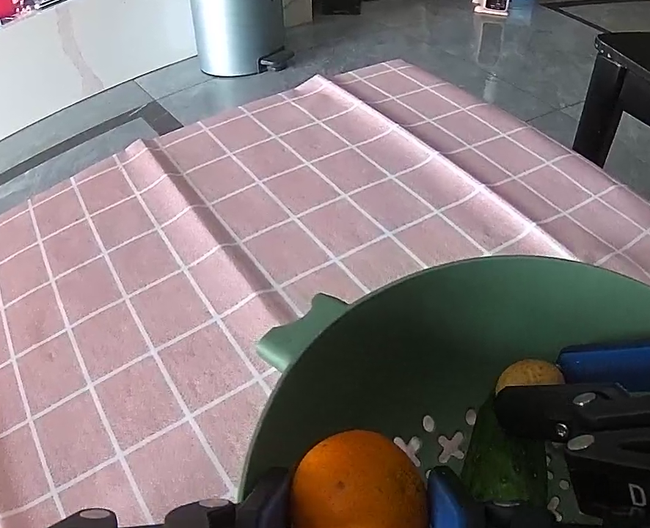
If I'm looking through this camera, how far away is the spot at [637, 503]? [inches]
Approx. 3.8 inches
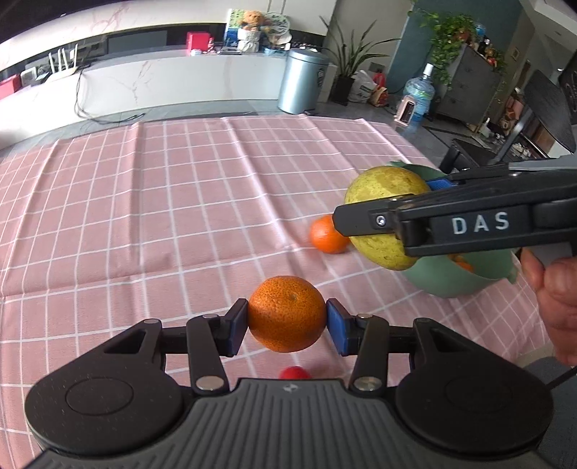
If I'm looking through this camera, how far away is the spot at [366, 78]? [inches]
Approx. 73.2 inches
